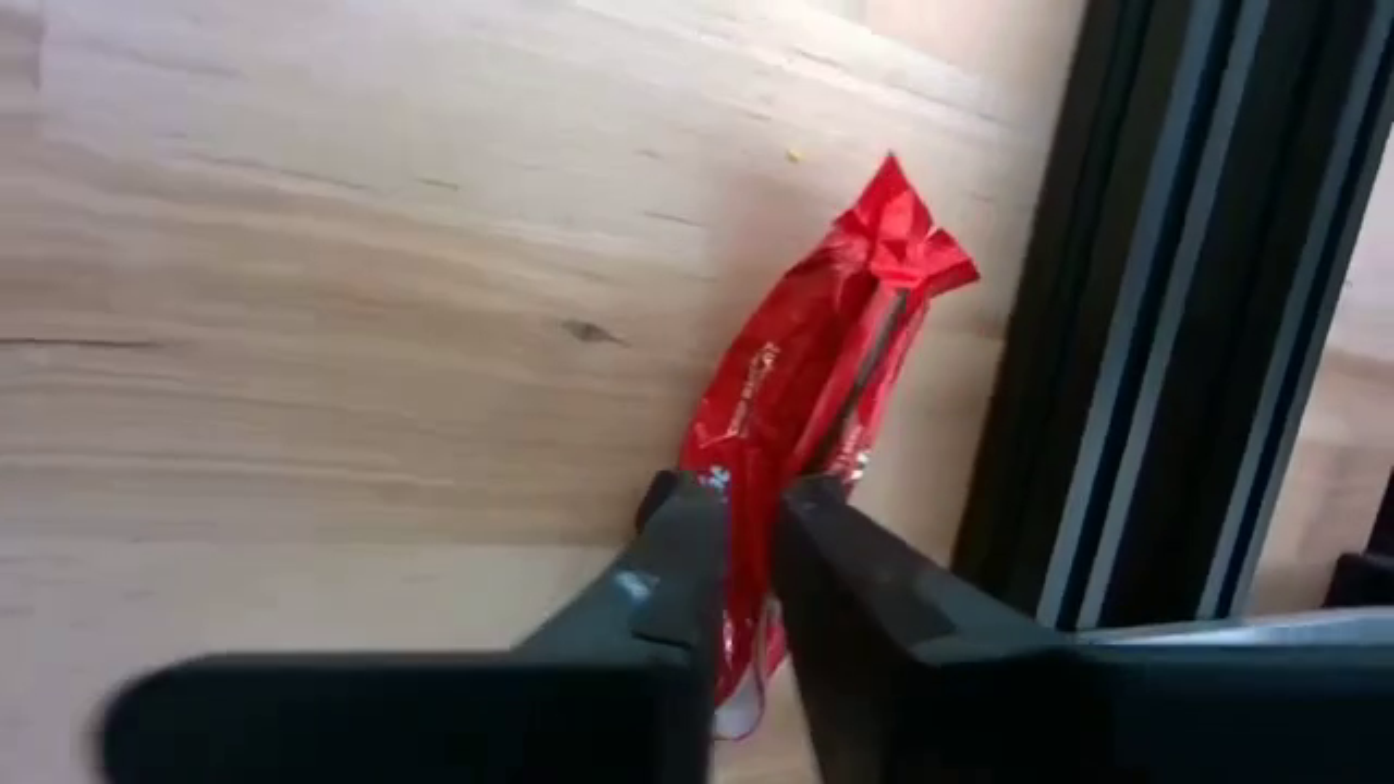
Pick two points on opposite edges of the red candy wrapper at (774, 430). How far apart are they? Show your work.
True span ≈ 2.9 cm
Edges: (705, 396), (861, 473)
Span in pixels = √((861 - 705)² + (473 - 396)²) = 174 px
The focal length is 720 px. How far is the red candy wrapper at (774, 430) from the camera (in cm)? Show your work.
Distance from the camera = focal length × true span / span in pixels = 720 × 2.9 / 174 = 12.0 cm
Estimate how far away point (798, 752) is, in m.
0.137
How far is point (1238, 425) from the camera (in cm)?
14.7
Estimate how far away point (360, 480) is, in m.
0.096
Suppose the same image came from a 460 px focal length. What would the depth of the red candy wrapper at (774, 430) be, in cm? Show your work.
Distance from the camera = focal length × true span / span in pixels = 460 × 2.9 / 174 = 7.7 cm
